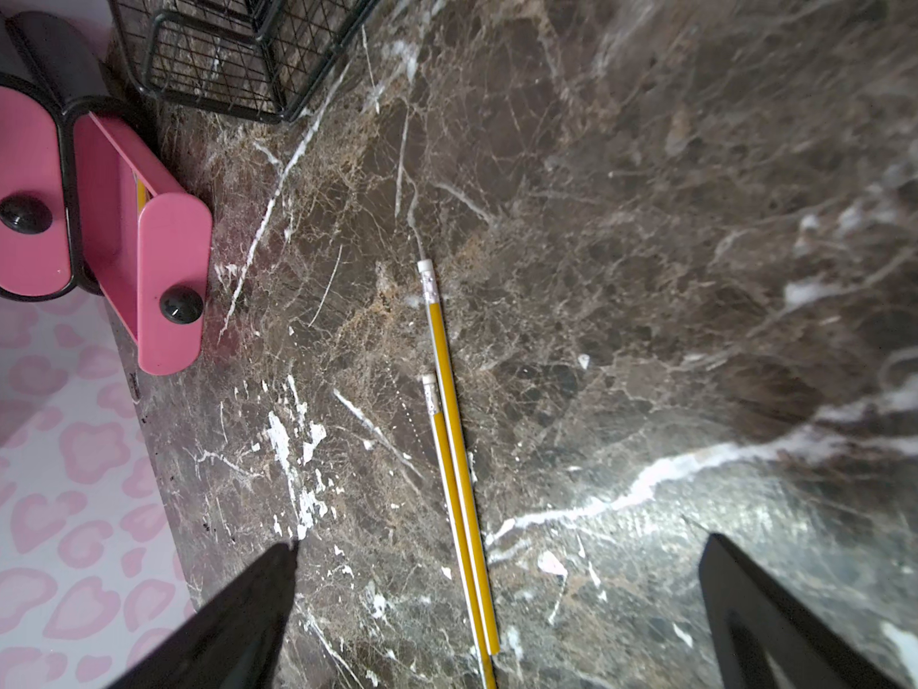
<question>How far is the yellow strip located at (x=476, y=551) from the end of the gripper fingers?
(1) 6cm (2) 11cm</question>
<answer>2</answer>
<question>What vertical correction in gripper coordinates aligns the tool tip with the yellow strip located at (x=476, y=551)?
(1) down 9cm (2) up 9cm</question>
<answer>1</answer>
